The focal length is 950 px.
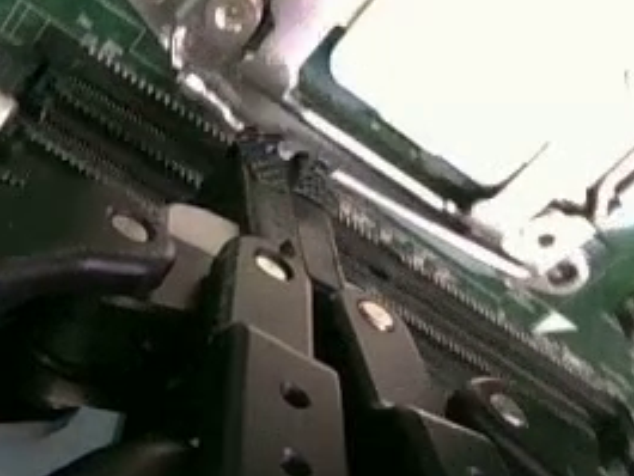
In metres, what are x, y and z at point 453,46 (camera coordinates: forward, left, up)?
(0.151, -0.021, 0.030)

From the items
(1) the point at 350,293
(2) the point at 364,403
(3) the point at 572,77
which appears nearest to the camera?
(2) the point at 364,403

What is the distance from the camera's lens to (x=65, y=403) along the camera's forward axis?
0.346 feet

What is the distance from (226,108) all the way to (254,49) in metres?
0.014

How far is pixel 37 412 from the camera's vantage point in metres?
0.103

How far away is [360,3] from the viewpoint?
0.484 ft

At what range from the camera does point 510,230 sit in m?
0.174

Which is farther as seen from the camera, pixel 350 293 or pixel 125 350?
pixel 350 293

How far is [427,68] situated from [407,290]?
0.160 ft

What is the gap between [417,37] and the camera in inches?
5.91

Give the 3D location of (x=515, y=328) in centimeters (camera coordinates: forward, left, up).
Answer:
(19.4, -3.9, -1.8)

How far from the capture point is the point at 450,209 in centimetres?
17.2

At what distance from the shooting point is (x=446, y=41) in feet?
0.495

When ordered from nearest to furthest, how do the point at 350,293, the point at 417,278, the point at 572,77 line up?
1. the point at 350,293
2. the point at 572,77
3. the point at 417,278

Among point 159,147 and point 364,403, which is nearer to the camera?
point 364,403

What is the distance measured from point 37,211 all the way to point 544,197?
0.320ft

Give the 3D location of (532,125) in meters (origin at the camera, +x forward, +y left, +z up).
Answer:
(0.161, -0.035, 0.018)

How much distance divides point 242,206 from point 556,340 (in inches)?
3.34

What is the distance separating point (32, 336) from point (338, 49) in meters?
0.071

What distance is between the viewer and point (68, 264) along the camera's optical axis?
0.098 metres

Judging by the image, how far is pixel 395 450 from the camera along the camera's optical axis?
100 mm

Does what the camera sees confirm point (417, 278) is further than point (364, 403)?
Yes
